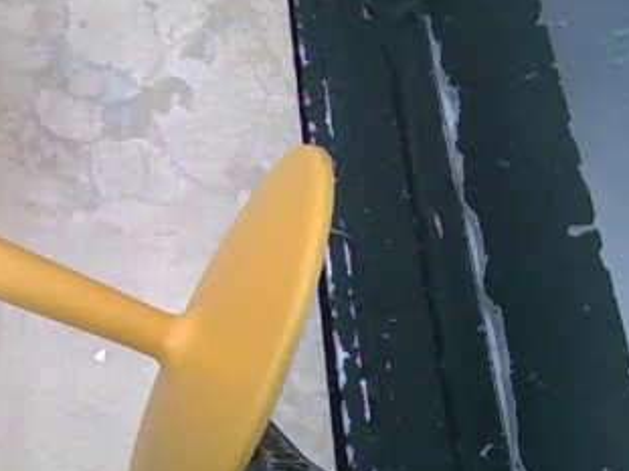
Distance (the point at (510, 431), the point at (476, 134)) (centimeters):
13
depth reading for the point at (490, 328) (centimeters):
37
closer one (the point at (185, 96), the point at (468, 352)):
point at (468, 352)
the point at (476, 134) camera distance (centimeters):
40
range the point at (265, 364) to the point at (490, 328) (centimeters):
27
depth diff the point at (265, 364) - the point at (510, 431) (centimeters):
-24
